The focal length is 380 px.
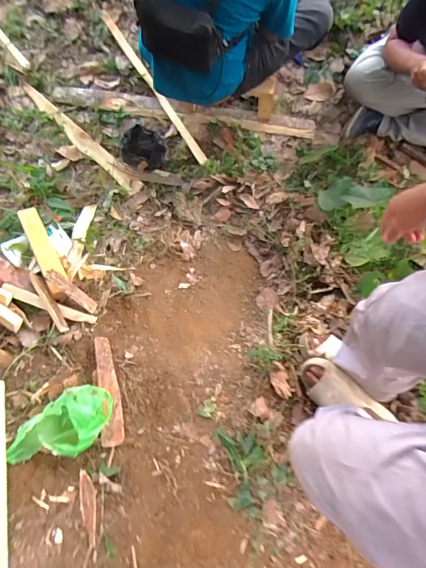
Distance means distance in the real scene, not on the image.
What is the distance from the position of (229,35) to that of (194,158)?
433mm

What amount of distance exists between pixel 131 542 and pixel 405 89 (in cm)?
160.3

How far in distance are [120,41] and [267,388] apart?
5.164ft

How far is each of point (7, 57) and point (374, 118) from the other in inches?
60.33

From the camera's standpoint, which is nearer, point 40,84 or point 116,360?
point 116,360

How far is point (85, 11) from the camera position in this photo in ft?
5.49

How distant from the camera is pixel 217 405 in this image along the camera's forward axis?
39.19 inches

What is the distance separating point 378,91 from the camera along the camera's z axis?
136.7cm

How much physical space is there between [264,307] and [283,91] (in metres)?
0.94

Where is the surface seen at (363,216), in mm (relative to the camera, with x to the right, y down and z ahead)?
(520, -234, 1313)

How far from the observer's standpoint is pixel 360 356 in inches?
35.38

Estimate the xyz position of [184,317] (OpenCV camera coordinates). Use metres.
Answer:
(-0.087, 0.100, 1.142)

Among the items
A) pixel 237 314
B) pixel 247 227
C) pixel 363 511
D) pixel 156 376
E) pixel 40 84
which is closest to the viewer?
pixel 363 511

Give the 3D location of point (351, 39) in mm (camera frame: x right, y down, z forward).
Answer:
(585, -1030, 1601)

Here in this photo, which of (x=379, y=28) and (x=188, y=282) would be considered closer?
(x=188, y=282)

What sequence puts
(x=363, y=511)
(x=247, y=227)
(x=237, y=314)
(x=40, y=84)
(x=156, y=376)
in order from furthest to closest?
1. (x=40, y=84)
2. (x=247, y=227)
3. (x=237, y=314)
4. (x=156, y=376)
5. (x=363, y=511)

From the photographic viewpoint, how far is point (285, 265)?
4.148 feet

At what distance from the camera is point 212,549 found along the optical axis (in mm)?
826

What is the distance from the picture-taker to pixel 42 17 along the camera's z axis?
1679 mm

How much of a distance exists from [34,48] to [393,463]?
1.96 m

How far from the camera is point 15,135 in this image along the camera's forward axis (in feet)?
4.88

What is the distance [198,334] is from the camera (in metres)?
1.11

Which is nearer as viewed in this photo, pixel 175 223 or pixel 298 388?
pixel 298 388
